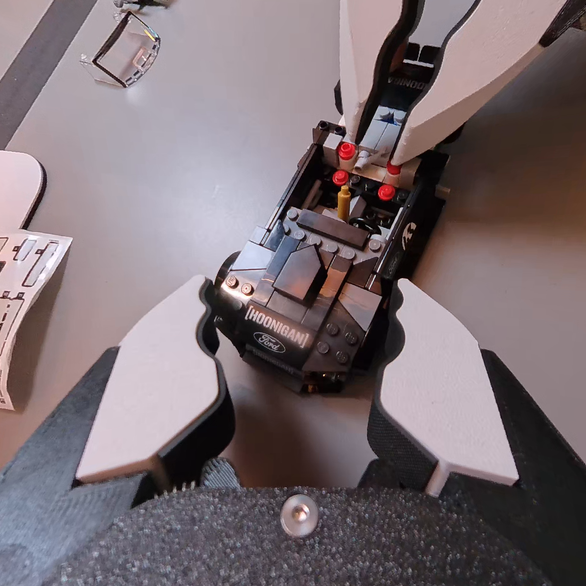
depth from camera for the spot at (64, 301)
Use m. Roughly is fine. 0.19 m
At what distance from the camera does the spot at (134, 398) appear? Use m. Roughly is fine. 0.07 m
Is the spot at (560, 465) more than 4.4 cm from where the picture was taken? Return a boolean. True
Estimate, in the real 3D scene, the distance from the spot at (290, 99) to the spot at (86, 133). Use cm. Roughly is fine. 15 cm
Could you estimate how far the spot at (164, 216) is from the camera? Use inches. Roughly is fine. 7 in
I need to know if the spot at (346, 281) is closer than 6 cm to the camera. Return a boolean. False
